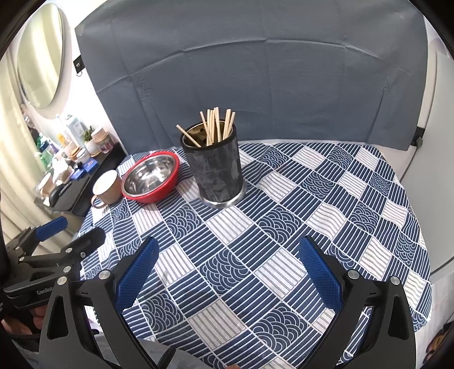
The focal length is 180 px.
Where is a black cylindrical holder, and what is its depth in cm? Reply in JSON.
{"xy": [215, 164], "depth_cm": 30.9}
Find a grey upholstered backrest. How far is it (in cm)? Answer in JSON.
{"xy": [301, 69], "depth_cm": 33.7}
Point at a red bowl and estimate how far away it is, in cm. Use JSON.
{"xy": [166, 187], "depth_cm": 40.1}
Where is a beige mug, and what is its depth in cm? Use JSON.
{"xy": [107, 186], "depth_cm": 42.5}
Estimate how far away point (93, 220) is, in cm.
43.4
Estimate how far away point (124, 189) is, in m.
0.410
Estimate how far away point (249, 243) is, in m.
0.327
